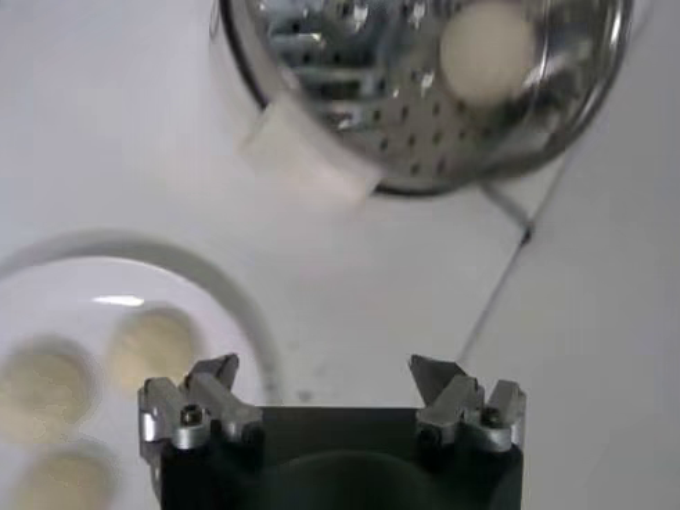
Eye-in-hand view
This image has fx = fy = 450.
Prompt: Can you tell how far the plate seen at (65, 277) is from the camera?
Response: 37.1 cm

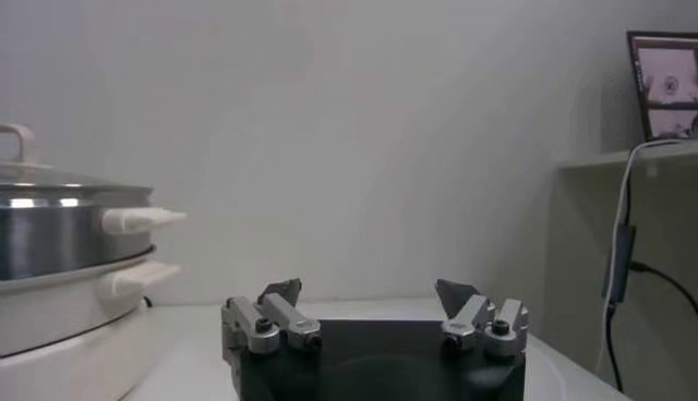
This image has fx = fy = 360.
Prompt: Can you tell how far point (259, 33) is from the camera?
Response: 67.8 cm

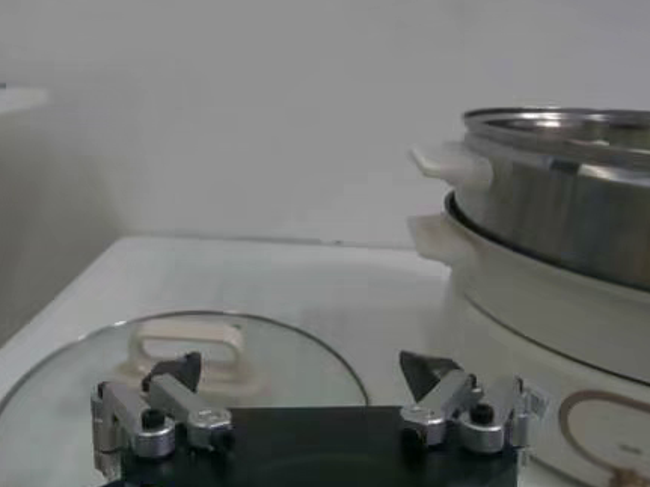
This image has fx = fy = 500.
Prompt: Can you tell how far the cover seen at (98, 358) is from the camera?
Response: 42.6 cm

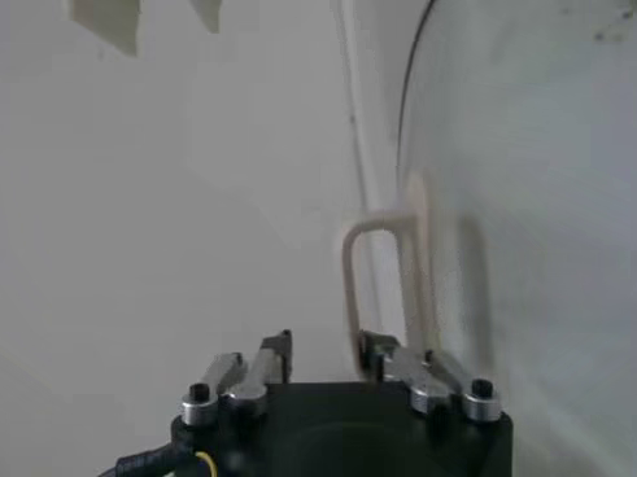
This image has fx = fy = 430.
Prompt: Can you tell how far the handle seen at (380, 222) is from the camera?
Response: 23.4 cm

